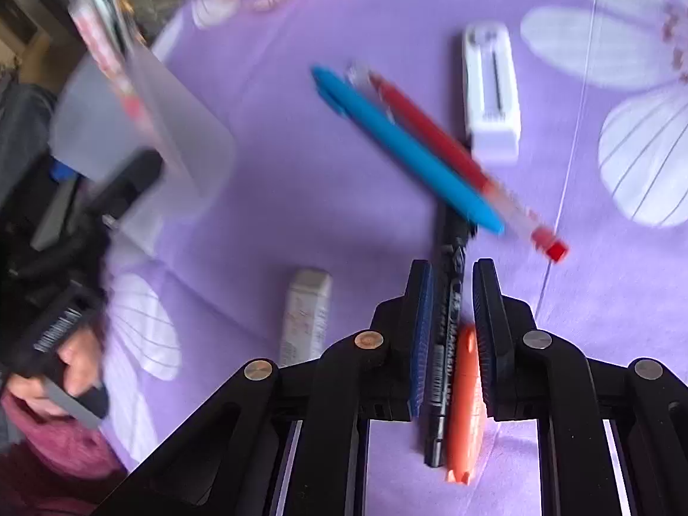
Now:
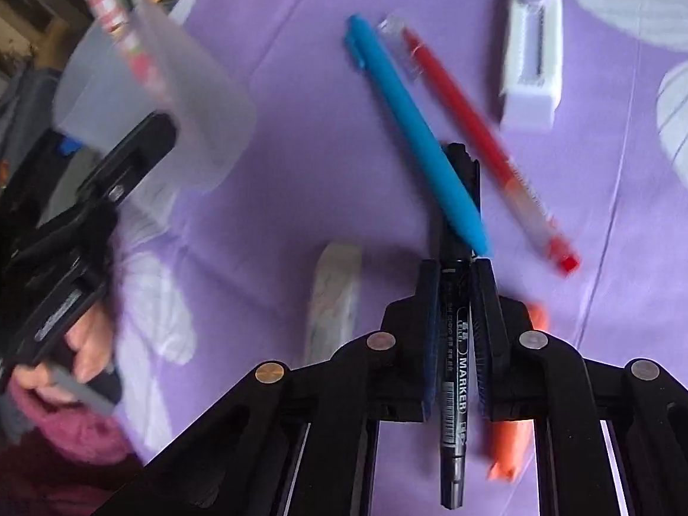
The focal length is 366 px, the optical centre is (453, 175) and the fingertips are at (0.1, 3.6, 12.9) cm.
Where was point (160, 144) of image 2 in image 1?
[147, 177]
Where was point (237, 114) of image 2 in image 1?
[218, 149]
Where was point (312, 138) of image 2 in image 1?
[288, 172]
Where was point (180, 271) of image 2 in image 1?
[165, 292]
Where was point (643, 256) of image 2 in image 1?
[584, 282]
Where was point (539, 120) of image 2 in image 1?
[505, 150]
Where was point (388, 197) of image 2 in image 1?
[357, 227]
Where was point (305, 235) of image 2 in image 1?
[280, 261]
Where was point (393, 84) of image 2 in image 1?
[368, 118]
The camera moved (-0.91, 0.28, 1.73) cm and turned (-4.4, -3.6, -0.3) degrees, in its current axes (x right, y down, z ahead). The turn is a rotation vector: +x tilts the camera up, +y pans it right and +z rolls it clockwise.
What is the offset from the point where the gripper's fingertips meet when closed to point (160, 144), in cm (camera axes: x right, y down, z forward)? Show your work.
Match in image 1: (147, 177)
Lens distortion: too large to triangulate
Depth ≈ 11.4 cm
Right of the camera ≈ -12.0 cm
Down from the camera ≈ -1.3 cm
From the fingertips = (right, down, depth) - fingertips = (-12.0, -1.3, 11.4) - (0.1, 3.6, 12.9) = (-12.1, -4.9, -1.5) cm
If I closed now, would that point be between the fingertips? no
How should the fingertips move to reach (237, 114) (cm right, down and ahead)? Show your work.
Match in image 1: (218, 149)
Lens distortion: too large to triangulate
Depth ≈ 16.3 cm
Right of the camera ≈ -11.2 cm
Down from the camera ≈ -3.2 cm
From the fingertips = (right, down, depth) - fingertips = (-11.2, -3.2, 16.3) - (0.1, 3.6, 12.9) = (-11.3, -6.8, 3.4) cm
If I closed now, would that point be between the fingertips? no
